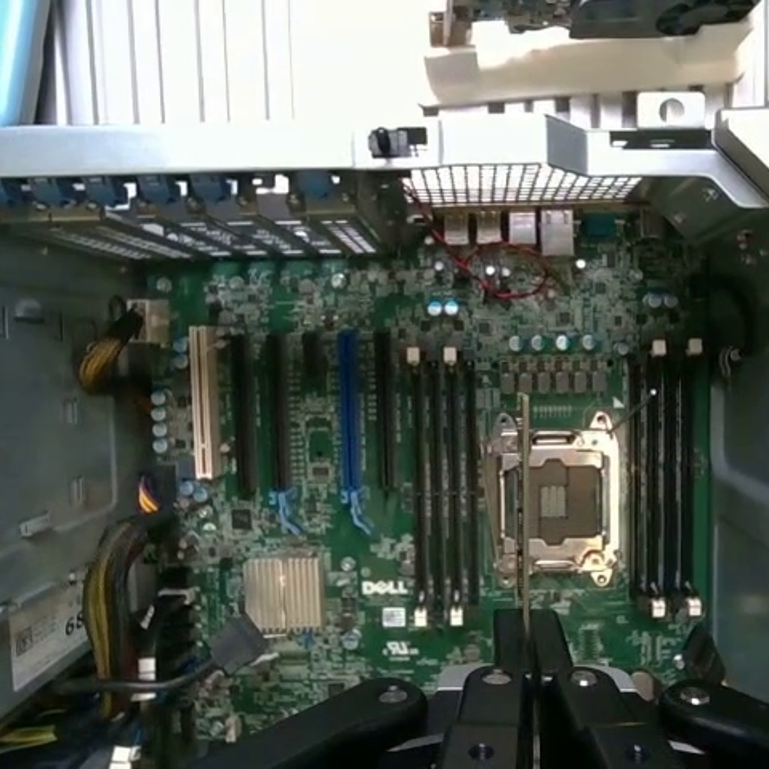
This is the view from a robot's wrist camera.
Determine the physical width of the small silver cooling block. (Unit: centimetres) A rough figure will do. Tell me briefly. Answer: Around 5 cm, I'd say.
